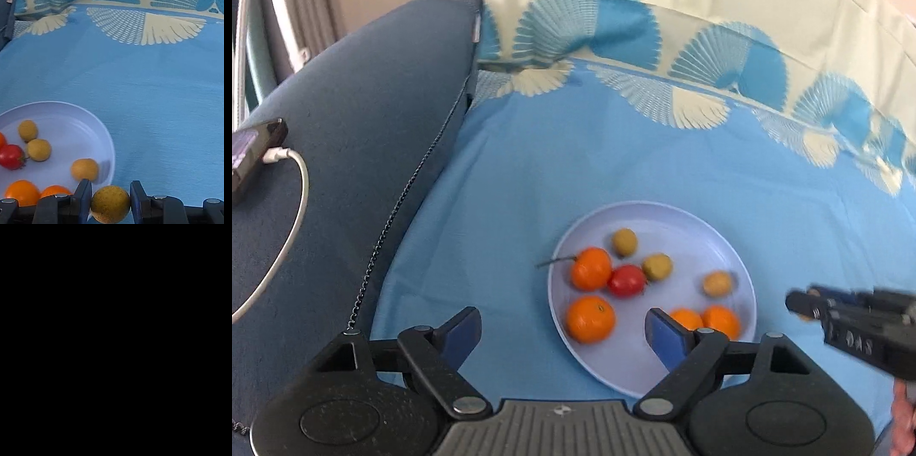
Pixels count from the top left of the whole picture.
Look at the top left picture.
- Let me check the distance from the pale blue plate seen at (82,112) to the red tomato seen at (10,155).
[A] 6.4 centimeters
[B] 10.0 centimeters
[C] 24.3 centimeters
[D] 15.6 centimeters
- [B]
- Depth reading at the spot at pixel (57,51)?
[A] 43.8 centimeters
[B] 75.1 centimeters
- [A]
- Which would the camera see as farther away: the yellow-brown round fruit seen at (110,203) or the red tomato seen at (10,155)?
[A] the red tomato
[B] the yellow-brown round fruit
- [A]
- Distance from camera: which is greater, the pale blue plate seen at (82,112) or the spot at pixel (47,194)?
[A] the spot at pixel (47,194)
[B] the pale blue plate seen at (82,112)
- [B]
